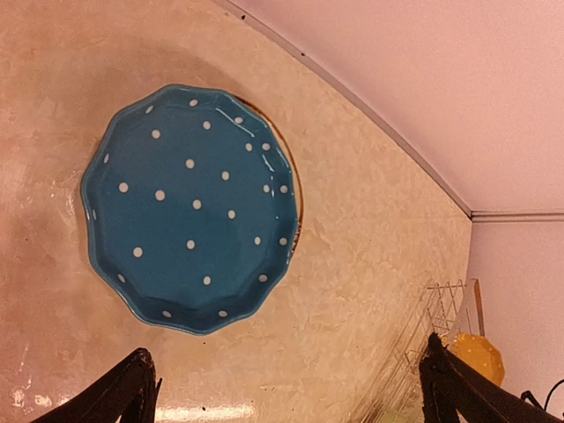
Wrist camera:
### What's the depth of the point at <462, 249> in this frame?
763 millimeters.

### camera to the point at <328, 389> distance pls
400 millimeters.

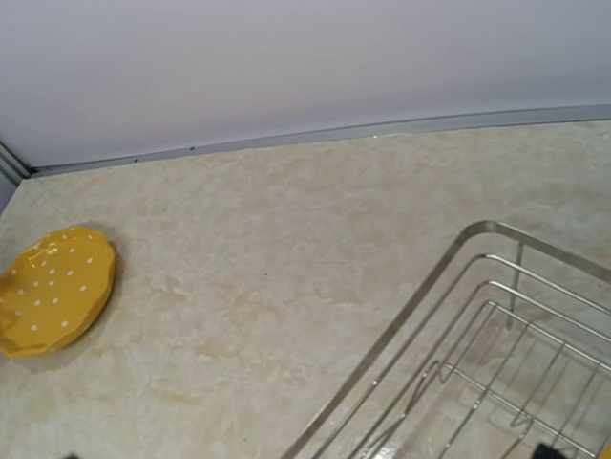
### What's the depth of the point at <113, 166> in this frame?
728 millimeters.

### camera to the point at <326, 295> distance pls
459 millimeters.

